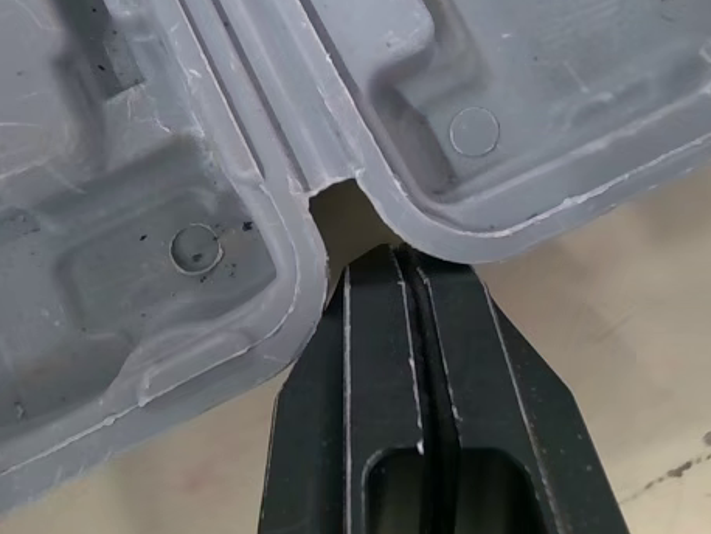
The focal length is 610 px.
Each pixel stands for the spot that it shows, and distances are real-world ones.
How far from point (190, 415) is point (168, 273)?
0.100ft

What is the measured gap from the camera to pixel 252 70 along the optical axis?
83 millimetres

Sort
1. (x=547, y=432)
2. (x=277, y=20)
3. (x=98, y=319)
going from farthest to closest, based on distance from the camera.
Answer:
1. (x=98, y=319)
2. (x=277, y=20)
3. (x=547, y=432)

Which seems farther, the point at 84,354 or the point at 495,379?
the point at 84,354

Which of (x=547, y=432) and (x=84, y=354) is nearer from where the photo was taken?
(x=547, y=432)

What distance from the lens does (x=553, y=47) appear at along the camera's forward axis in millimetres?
97

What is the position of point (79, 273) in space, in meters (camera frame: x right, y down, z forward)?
(-0.048, 0.001, 0.104)

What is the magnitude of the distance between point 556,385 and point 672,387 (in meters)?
0.056

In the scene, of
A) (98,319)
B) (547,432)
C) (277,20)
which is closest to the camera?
(547,432)

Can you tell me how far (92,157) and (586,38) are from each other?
0.081 m

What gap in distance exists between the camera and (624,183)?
8.0 centimetres

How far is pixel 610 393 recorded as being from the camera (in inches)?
4.33

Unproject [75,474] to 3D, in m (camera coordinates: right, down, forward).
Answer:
(-0.038, 0.028, 0.083)

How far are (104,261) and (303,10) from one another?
5.5cm

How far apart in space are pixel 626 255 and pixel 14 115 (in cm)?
10.5

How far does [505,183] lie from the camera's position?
8.7cm

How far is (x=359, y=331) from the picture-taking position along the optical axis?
0.234ft

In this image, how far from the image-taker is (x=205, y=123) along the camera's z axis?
8.2 cm

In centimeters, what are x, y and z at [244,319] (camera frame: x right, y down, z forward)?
(-1.5, 0.7, 8.2)

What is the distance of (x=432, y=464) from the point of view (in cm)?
6.4

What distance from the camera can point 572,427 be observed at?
0.205 ft

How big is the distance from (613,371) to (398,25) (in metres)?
0.071

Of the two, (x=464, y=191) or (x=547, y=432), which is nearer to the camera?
(x=547, y=432)
